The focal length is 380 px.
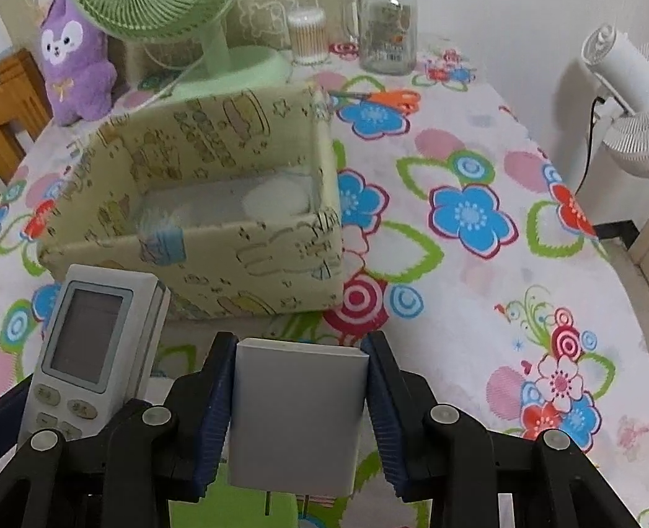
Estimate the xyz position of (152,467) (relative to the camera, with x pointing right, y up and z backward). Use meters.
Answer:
(-0.033, -0.041, -0.063)

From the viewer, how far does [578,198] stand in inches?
38.02

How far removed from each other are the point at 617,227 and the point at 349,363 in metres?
1.472

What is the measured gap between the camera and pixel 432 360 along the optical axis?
0.244 meters

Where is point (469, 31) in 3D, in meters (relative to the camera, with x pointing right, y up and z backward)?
(0.263, 0.401, -0.546)

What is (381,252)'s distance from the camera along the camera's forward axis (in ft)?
0.979

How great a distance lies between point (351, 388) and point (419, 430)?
0.104 feet

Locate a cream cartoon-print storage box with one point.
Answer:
(204,219)

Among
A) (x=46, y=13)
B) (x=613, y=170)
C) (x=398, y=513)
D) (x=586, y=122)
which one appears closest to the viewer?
(x=398, y=513)

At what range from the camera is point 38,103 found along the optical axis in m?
0.496

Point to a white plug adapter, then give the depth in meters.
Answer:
(297,417), 0.104 meters

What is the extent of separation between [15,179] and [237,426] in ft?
1.853

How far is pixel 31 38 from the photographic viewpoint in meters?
0.429

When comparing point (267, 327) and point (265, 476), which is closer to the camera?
point (265, 476)

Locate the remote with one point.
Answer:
[95,349]

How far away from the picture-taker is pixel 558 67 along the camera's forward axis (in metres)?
0.599

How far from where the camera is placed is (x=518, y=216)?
0.310 meters

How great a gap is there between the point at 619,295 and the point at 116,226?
0.434 meters

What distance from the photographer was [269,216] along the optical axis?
31.6cm

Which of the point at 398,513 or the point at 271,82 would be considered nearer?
the point at 398,513
